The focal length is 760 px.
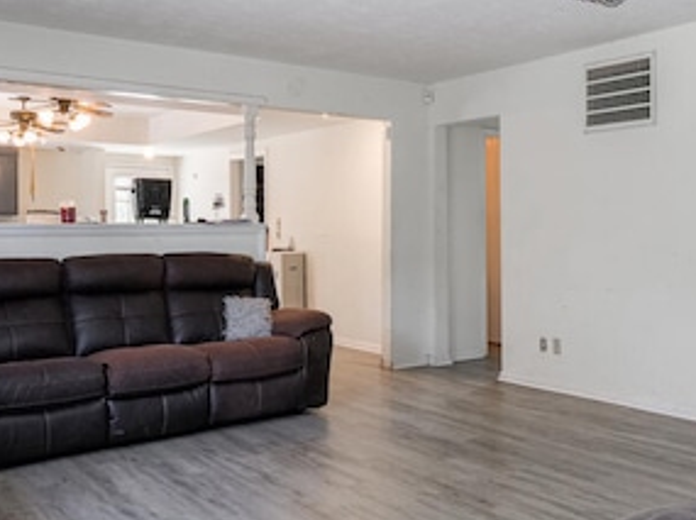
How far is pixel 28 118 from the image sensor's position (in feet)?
22.5

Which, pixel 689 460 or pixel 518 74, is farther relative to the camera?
pixel 518 74

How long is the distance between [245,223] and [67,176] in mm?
4450

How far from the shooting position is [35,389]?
4.12 meters

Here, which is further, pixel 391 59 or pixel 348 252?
pixel 348 252

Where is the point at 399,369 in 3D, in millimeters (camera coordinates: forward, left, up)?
(6357, -454, -907)

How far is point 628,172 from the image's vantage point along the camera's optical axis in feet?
15.7

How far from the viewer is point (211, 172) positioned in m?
10.0

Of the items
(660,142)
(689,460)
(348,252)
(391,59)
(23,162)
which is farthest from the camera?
(23,162)

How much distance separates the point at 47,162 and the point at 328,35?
551cm

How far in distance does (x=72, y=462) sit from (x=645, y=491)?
2.86 m

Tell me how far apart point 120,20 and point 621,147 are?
10.6ft

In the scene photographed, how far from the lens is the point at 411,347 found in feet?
21.4

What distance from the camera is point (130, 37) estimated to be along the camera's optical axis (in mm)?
5168

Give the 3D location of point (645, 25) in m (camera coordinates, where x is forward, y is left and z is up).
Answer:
(4.44, -1.85, 1.46)

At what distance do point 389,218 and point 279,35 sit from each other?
77.1 inches

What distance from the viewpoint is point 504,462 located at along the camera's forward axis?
377 centimetres

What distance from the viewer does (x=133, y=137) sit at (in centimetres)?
915

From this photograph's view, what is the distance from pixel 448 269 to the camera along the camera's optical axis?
6.57 meters

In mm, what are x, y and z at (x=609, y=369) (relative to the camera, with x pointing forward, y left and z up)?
(4995, -1789, -747)

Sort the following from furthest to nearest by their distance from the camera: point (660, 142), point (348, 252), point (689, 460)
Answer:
point (348, 252), point (660, 142), point (689, 460)

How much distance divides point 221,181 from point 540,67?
5268 mm
